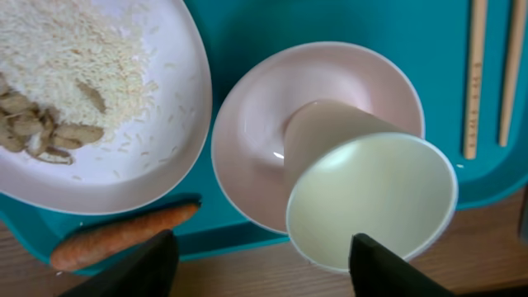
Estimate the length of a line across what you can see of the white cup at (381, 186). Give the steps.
Actual span ≈ 7.1 cm
Endpoints: (289, 186), (457, 186)
Apparent span = 457 − 289 = 168 px
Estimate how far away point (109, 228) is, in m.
0.21
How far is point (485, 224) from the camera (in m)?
0.24
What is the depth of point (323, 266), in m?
0.13
